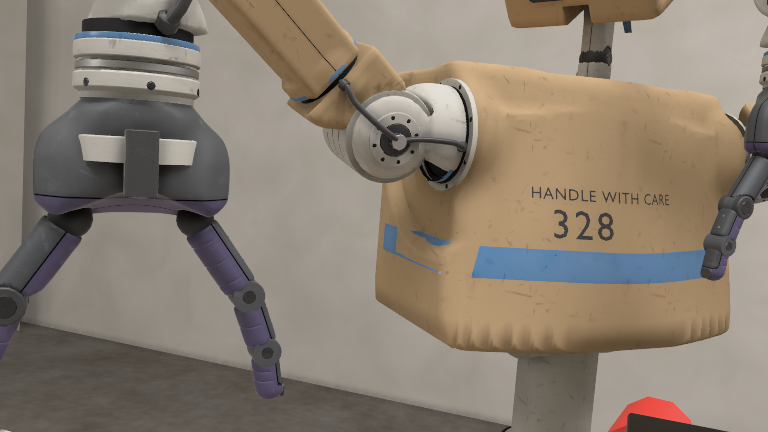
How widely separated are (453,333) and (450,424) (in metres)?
2.558

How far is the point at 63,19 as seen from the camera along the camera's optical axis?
3.951 metres

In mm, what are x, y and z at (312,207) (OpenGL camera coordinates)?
(-364, 43, -3435)

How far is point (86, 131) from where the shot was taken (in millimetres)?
312

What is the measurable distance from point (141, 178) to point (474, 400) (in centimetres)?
306.3

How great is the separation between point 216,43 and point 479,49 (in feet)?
4.684

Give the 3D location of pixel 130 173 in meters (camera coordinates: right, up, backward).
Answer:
(-0.114, 0.019, -0.303)

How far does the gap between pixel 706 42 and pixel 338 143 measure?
2.559 m

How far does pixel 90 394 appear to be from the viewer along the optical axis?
10.299ft

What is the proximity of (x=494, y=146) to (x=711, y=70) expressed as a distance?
243.4 centimetres

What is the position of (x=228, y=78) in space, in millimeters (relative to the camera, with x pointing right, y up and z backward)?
(-823, 728, -3569)

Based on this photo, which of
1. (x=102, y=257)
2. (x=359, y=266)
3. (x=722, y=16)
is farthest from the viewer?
(x=102, y=257)

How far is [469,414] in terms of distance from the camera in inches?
125.98

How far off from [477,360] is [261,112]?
1.661m

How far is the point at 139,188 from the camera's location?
306 mm

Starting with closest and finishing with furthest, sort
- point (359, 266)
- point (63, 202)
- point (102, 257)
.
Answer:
point (63, 202) < point (359, 266) < point (102, 257)

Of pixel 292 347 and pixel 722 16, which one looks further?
pixel 292 347

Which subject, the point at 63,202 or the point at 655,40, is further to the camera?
the point at 655,40

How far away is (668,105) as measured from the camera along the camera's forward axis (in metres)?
0.783

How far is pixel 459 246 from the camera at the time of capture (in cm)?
69.9

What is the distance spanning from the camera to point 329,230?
11.181 feet

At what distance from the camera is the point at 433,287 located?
71.5 centimetres

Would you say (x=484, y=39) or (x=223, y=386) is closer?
(x=484, y=39)
